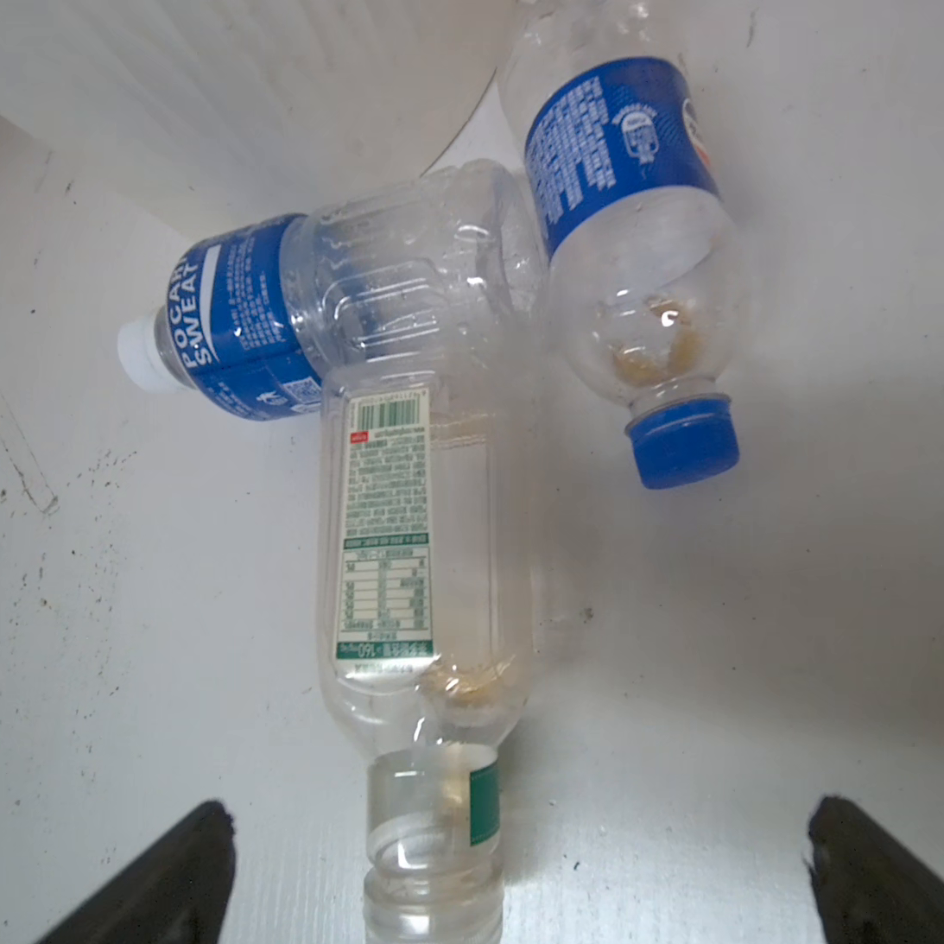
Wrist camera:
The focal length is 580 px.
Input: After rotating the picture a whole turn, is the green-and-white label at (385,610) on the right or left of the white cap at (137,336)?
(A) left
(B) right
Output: B
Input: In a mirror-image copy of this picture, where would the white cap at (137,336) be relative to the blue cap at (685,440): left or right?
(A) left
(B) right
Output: B
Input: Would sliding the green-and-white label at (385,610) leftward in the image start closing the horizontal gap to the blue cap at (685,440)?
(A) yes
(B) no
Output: B
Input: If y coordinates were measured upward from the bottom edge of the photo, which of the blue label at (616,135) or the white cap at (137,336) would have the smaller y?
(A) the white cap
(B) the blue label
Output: A
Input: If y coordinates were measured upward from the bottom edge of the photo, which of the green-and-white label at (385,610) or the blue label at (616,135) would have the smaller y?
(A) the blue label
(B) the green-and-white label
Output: B
